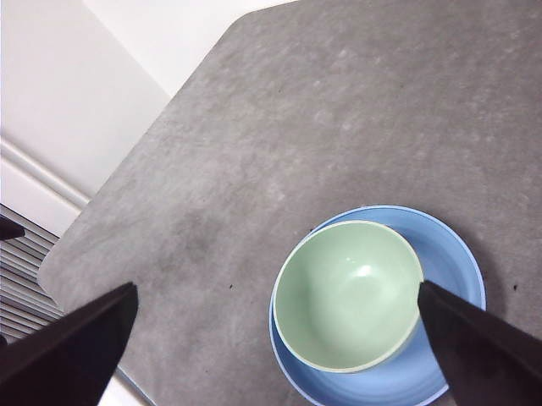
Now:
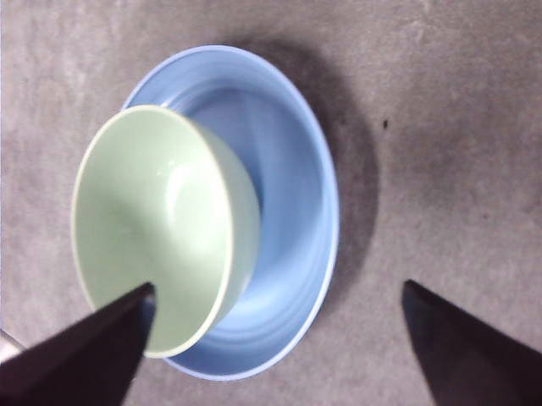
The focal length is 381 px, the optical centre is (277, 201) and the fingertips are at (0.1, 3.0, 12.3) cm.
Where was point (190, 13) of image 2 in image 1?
[384, 188]
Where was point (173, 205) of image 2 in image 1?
[344, 286]
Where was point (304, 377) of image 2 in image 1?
out of view
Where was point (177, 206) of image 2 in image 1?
[347, 287]
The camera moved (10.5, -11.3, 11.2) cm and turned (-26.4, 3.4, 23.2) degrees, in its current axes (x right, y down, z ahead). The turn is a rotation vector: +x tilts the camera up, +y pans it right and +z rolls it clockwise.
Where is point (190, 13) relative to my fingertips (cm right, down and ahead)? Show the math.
Same point in image 1: (384, 188)
Lens distortion: small
Corrected for the turn = (384, 188) rotated by (26.4, -3.4, -23.2) degrees = (321, -44)
Shift in x = 321 - 190 = 131 px
Pixels from centre = 321 - 277 = 44 px
Depth = (focal length * move right - pixels from centre * move ahead) / shift = (381 * 10.5 - 44 * 11.2) / 131 = (4000.5 - 492.8) / 131 = 3507.7 / 131 = 26.8 cm
Right of the camera = (x - centre x) * depth / focal length = (190 - 277) * 26.8 / 381 = -6.1 cm
Down from the camera = (y - centre y) * depth / focal length = (13 - 201) * 26.8 / 381 = -13.2 cm
From the fingertips = (right, down, depth) - fingertips = (-6.1, -13.2, 26.8) - (0.1, 3.0, 12.3) = (-6.2, -16.2, 14.5) cm
Between the fingers? no
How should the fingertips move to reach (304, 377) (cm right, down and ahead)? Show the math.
Same point in image 1: out of view, so can't triangulate
Depth ≈ 22.6 cm
Right of the camera = (x - centre x) * depth / focal length = (304 - 277) * 22.6 / 381 = 1.6 cm
Down from the camera = (y - centre y) * depth / focal length = (377 - 201) * 22.6 / 381 = 10.4 cm
From the fingertips = (right, down, depth) - fingertips = (1.6, 10.4, 22.6) - (0.1, 3.0, 12.3) = (1.5, 7.4, 10.3) cm
Between the fingers? no
